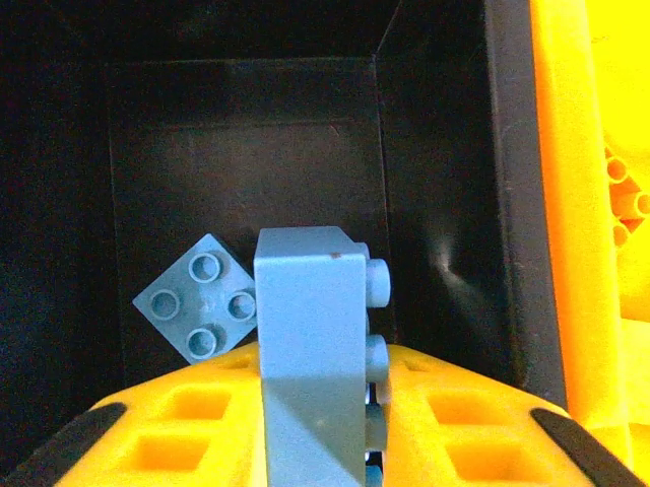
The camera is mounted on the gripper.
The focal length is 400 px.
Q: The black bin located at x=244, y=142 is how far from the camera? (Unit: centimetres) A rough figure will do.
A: 14 cm
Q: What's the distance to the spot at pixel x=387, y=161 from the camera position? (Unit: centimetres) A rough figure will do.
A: 14 cm
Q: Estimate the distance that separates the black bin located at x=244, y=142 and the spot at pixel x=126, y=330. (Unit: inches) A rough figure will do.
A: 3 in
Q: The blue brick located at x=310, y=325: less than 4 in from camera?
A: Yes
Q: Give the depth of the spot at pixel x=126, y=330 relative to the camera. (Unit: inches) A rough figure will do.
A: 5 in
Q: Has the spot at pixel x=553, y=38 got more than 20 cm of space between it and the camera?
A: No
